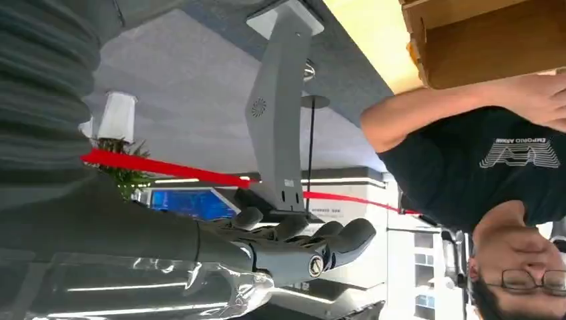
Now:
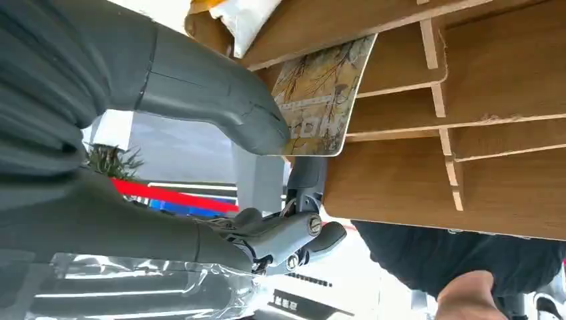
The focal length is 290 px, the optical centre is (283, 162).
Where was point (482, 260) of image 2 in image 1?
[515, 190]
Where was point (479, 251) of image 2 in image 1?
[512, 182]
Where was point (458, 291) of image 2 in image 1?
[496, 220]
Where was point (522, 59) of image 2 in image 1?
out of view
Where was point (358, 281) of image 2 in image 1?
[368, 256]
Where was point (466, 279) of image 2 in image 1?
[502, 211]
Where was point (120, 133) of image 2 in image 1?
[124, 125]
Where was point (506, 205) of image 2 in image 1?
out of view
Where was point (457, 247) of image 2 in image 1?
[491, 179]
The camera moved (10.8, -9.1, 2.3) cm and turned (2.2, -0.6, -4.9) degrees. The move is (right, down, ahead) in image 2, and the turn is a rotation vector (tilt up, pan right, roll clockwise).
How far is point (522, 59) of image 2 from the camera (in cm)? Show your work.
Same point in image 1: out of view, so can't triangulate
Depth by eye ≈ 12.6 cm
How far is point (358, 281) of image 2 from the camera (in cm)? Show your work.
Same point in image 1: (368, 256)
Lens distortion: small
Corrected for the turn = (368, 256) rotated by (-2.2, 0.6, 4.9) degrees = (364, 276)
Parallax in x = 364 - 358 = 6 px, too small to triangulate
Depth by eye ≈ 531.5 cm
